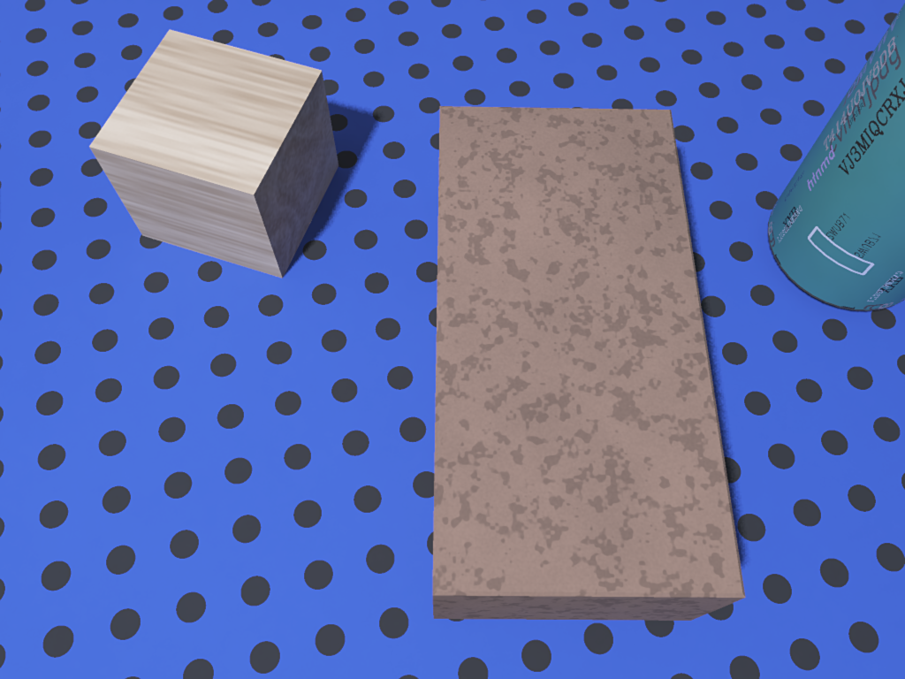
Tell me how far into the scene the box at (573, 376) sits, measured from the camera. Roughly 7.9 inches
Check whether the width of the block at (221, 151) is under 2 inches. Nope
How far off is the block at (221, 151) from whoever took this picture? Roughly 9.0 inches
